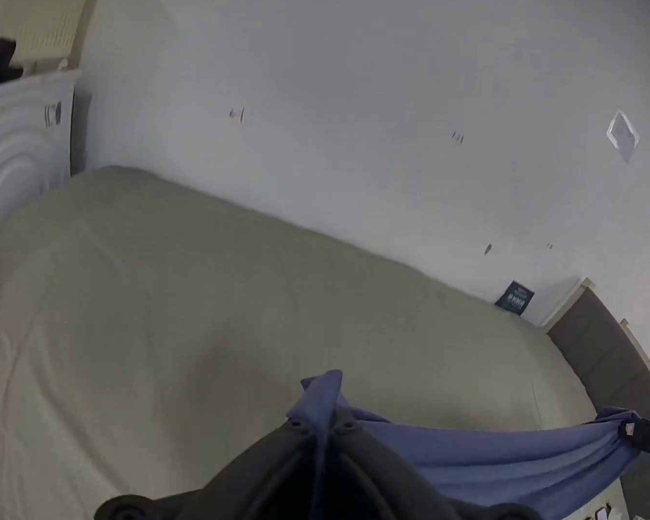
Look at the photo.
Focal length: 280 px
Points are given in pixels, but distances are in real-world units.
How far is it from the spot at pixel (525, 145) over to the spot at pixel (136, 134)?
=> 51.6 inches
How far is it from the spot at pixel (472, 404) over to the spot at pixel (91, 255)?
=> 33.2 inches
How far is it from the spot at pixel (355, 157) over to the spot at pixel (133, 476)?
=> 34.4 inches
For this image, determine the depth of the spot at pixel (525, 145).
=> 28.4 inches
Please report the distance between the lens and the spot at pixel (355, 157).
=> 31.5 inches
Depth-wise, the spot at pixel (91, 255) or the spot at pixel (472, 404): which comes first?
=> the spot at pixel (91, 255)
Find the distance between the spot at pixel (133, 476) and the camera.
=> 7.4 inches
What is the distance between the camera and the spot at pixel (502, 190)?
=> 32.0 inches
